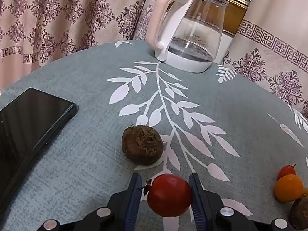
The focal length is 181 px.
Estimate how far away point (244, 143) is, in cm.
24.3
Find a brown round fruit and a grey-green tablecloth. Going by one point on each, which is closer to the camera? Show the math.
Brown round fruit: pixel (142, 145), depth ≈ 15.9 cm
Grey-green tablecloth: pixel (78, 205), depth ≈ 11.5 cm
Depths: 11.5 < 15.9
Answer: grey-green tablecloth
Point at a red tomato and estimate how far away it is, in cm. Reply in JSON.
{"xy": [169, 195], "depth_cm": 10.3}
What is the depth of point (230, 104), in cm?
31.9
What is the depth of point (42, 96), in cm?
17.0
